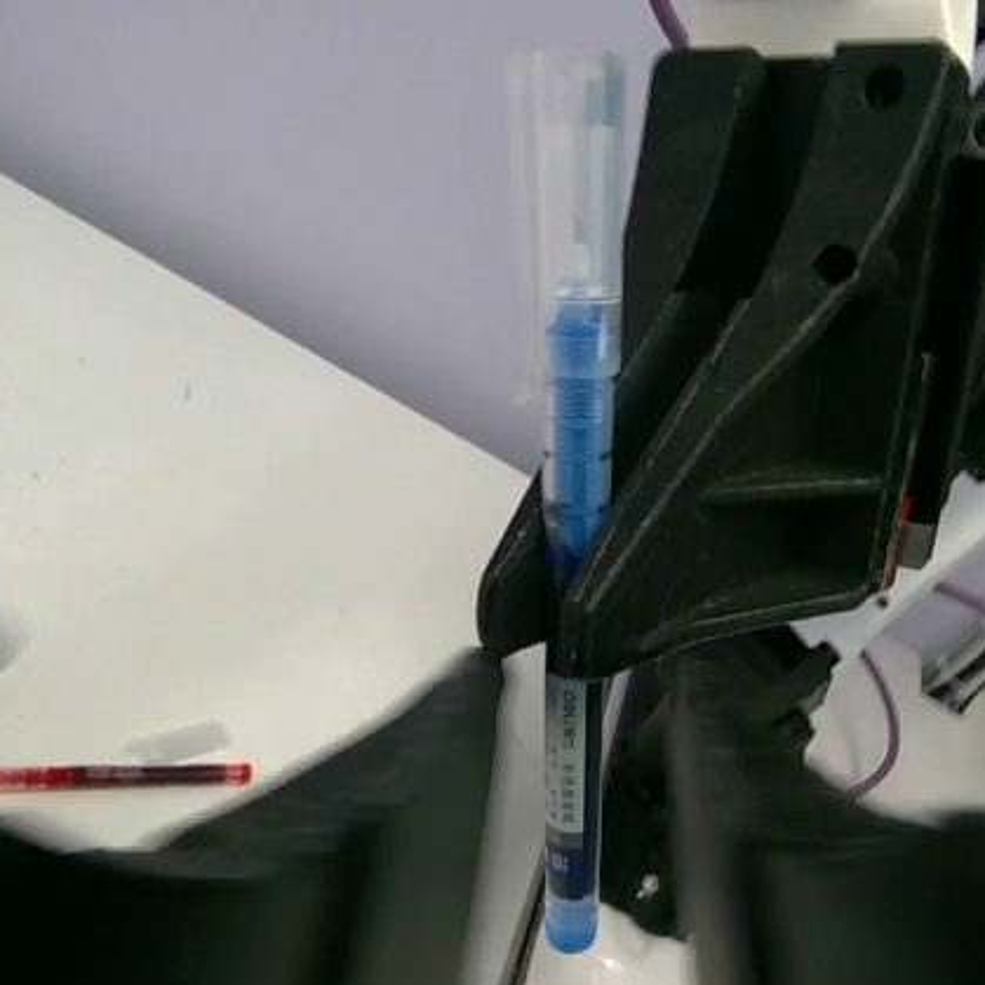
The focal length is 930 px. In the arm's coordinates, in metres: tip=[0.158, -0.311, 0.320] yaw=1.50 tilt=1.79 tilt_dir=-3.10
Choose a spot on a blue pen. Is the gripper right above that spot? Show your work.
Blue pen: pixel (570, 311)
Spot straight below the gripper: (582, 675)
Offset right in the image ~ -0.027 m
Offset up in the image ~ 0.013 m
Image right, in the arm's axes = (cos(yaw), sin(yaw)) = (cos(1.50), sin(1.50)) = (0.071, 0.997)
Image up, in the arm's axes = (-sin(yaw), cos(yaw)) = (-0.997, 0.071)
Move = offset right * image right + offset up * image up = -0.027 * (0.071, 0.997) + 0.013 * (-0.997, 0.071) = (-0.015, -0.026) m
Goal = tip + move = (0.158, -0.311) + (-0.015, -0.026) = (0.143, -0.337) m
Distance to move = sqrt((-0.015)**2 + (-0.026)**2) = 0.030 m
Lined up (within 0.02 m)? 0.030 >= 0.02, so no
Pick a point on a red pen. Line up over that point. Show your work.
Red pen: pixel (81, 776)
Spot straight below the gripper: (582, 675)
Offset right in the image ~ -0.109 m
Offset up in the image ~ 0.159 m (as if seen from straight overhead; perspective puts the point's pixel below the landing spot)
Image right, in the arm's axes = (cos(yaw), sin(yaw)) = (cos(1.50), sin(1.50)) = (0.071, 0.997)
Image up, in the arm's axes = (-sin(yaw), cos(yaw)) = (-0.997, 0.071)
Move = offset right * image right + offset up * image up = -0.109 * (0.071, 0.997) + 0.159 * (-0.997, 0.071) = (-0.166, -0.097) m
Goal = tip + move = (0.158, -0.311) + (-0.166, -0.097) = (-0.008, -0.408) m
Distance to move = sqrt((-0.166)**2 + (-0.097)**2) = 0.192 m
Lined up before the move (within 0.02 m)? 0.192 >= 0.02, so no
